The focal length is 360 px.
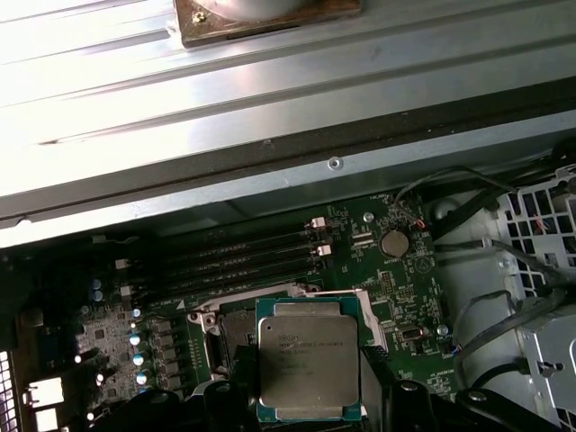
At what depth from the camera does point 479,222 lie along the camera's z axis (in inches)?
11.34

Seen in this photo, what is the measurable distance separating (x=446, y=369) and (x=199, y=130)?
0.27 metres

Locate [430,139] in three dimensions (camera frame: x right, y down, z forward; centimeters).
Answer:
(5.1, -2.9, 12.6)

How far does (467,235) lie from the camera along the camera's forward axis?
288 millimetres

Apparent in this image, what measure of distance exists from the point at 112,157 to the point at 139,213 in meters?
0.20

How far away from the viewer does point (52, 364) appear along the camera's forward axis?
262 millimetres

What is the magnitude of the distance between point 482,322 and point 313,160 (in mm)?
231

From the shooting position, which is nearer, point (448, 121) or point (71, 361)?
point (448, 121)

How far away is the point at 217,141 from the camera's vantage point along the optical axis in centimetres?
29.4

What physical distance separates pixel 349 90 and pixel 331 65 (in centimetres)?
2.7

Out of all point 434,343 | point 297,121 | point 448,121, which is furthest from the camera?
point 297,121

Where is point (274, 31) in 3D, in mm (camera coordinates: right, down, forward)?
(-12, -163, 304)

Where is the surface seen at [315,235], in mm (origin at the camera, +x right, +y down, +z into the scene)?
(20, 11, 266)

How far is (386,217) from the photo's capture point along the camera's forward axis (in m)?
0.28

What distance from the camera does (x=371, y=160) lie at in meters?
0.13

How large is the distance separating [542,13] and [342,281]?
0.28m

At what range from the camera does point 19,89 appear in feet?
0.99

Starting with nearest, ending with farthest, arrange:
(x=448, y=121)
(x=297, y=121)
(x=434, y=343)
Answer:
(x=448, y=121) → (x=434, y=343) → (x=297, y=121)

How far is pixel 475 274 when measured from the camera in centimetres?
28.3

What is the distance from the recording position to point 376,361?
0.14m

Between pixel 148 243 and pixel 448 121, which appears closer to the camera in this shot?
pixel 448 121

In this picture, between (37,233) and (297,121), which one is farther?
(297,121)

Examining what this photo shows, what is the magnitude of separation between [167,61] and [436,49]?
0.23m
